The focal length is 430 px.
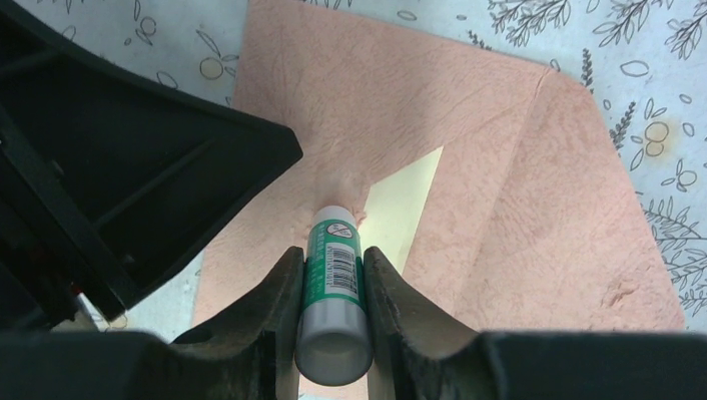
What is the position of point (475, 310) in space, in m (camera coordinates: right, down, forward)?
(0.053, 0.048, 0.189)

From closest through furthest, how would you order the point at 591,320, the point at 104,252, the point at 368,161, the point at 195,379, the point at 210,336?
1. the point at 195,379
2. the point at 210,336
3. the point at 104,252
4. the point at 368,161
5. the point at 591,320

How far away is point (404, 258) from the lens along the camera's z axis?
18.1cm

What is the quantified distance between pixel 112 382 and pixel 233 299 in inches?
6.39

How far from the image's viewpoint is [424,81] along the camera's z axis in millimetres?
161

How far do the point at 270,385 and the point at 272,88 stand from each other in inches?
4.54

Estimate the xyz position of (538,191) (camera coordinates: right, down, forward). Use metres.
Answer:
(0.073, -0.003, 0.174)

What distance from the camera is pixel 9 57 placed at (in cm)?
8.8

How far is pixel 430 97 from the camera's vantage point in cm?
16.3

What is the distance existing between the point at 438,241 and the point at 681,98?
0.11 metres

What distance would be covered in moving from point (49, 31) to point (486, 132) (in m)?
0.14

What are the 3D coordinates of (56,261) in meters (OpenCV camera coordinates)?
(-0.067, 0.014, 0.094)

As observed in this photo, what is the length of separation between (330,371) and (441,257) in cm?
8.8

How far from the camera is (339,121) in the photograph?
16.5 cm

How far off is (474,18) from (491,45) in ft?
0.04

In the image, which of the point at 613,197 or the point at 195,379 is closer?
the point at 195,379

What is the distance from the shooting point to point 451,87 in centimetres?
16.2

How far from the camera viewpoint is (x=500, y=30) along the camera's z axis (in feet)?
0.52

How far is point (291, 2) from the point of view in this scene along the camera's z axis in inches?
6.03

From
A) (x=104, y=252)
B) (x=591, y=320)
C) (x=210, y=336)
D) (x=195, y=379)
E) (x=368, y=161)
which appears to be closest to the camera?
(x=195, y=379)

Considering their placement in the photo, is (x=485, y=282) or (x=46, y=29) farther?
(x=485, y=282)

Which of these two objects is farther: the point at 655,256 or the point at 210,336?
the point at 655,256

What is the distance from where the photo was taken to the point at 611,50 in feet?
0.53
